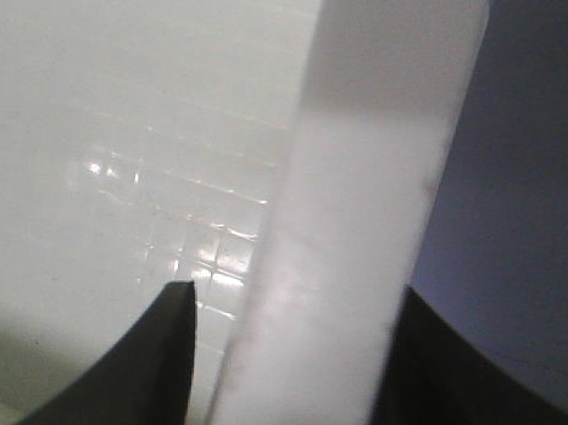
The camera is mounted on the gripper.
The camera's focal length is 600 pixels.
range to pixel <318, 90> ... 0.08 m
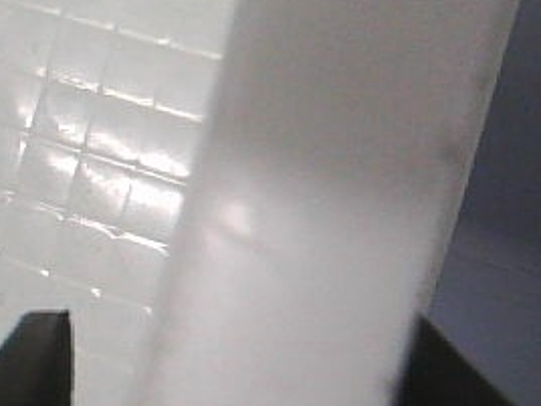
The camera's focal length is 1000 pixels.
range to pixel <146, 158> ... 0.29 m
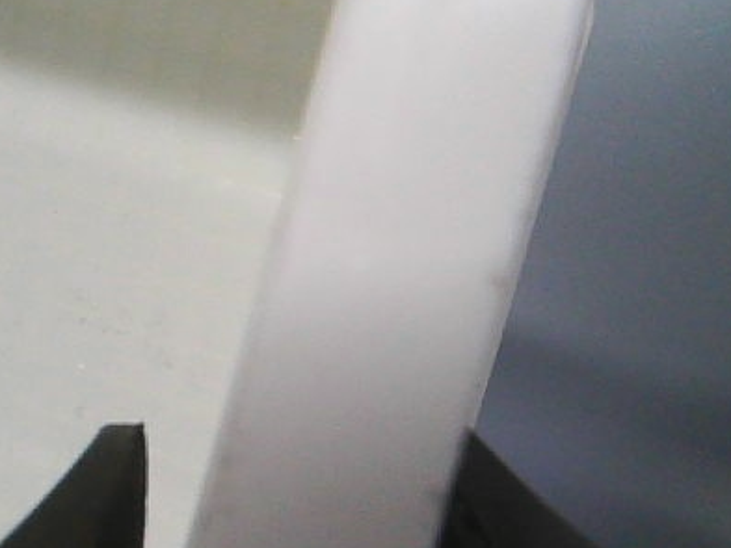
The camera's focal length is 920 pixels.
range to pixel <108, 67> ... 0.29 m
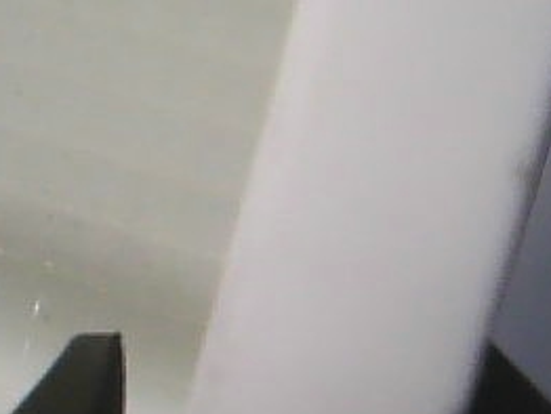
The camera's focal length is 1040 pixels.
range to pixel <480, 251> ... 0.07 m
